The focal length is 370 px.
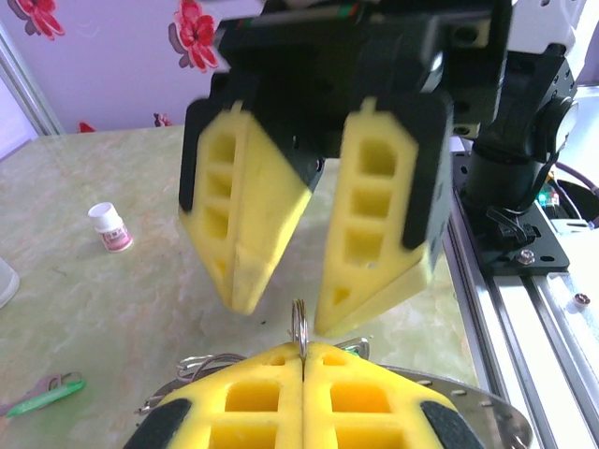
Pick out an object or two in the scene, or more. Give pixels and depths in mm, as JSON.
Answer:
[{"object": "small white vial", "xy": [110, 226], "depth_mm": 388}]

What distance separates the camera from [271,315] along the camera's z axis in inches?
12.39

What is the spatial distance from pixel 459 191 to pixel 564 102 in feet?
0.445

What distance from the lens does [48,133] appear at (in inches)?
29.32

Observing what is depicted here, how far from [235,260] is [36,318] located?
0.335 meters

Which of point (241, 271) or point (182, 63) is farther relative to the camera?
point (182, 63)

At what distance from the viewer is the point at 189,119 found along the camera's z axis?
0.404ft

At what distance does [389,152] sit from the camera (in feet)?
0.315

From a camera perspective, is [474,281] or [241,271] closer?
[241,271]

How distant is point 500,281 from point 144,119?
689mm

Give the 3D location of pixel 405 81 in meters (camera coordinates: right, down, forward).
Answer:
(0.027, -0.036, 0.093)

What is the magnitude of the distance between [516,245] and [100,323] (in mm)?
381

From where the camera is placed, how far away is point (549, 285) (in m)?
0.301

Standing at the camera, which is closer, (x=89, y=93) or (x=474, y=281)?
(x=474, y=281)

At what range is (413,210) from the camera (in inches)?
3.57

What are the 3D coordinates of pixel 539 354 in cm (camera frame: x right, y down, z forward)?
(17.0, 9.3, 25.8)

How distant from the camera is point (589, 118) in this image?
0.508 metres

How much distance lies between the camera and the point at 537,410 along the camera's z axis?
23.2 cm
